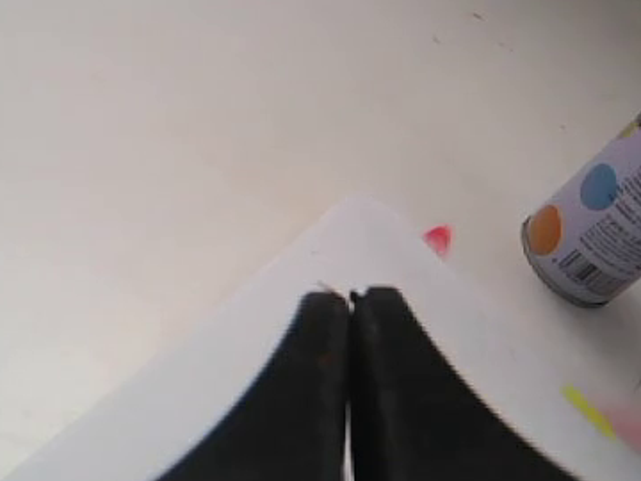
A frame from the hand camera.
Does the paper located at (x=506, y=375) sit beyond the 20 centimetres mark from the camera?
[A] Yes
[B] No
A
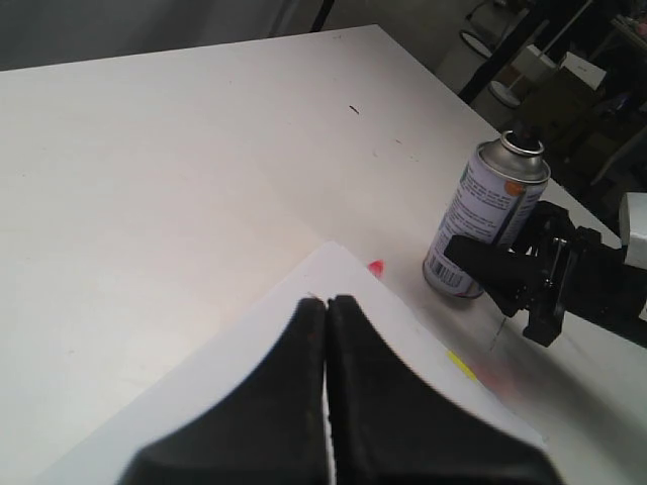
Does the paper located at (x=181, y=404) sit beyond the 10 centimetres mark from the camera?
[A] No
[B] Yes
B
